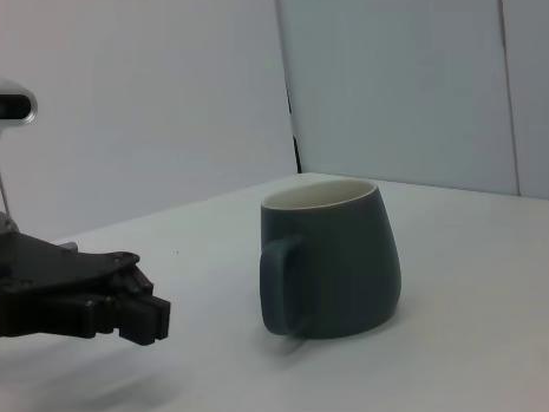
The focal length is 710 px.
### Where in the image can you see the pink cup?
No pink cup in this image

### At which pixel can you see the cup, and how far away, in inches?
(x=329, y=259), 17.9 inches

### How much distance lies between the surface at (x=61, y=221) and the surface at (x=304, y=223), point to point? I need it in inches. Leave out the unit.
19.4

### Does the camera see the surface at (x=507, y=149) at a greater distance than the surface at (x=180, y=298)?
Yes

